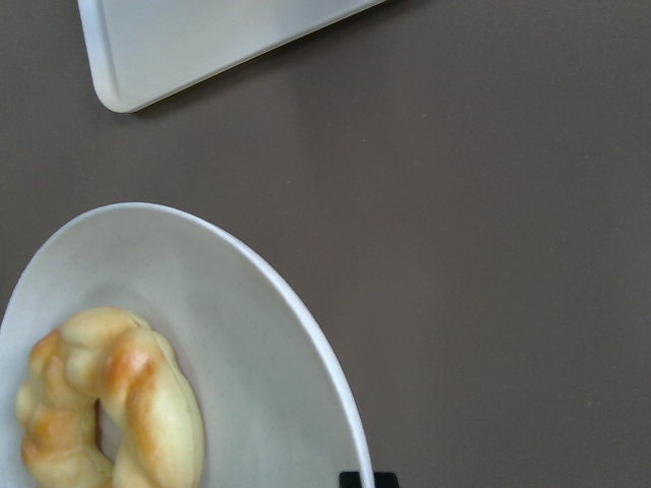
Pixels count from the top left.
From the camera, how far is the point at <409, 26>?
Somewhere near 0.29 m.

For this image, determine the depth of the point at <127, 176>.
Depth: 0.40 m.

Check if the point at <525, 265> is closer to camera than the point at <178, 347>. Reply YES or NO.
NO

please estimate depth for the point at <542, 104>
Close to 0.26 m.

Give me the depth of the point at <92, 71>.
About 0.40 m.

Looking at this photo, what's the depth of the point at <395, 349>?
0.31 m, roughly.

